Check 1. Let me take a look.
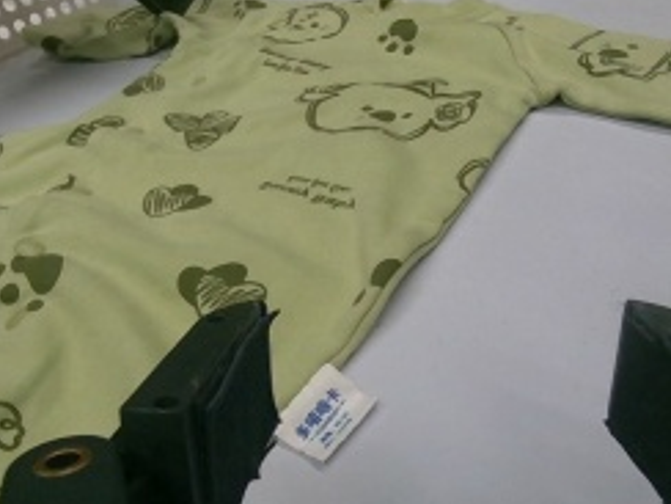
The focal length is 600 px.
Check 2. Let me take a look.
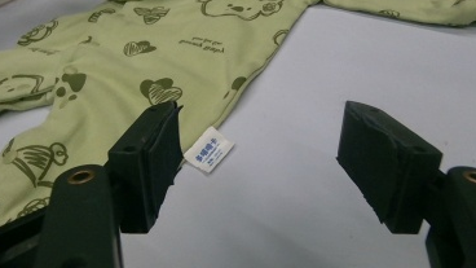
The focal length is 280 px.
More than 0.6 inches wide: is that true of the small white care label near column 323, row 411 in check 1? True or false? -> True
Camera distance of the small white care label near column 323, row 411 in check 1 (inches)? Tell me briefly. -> I'd estimate 6.7 inches.
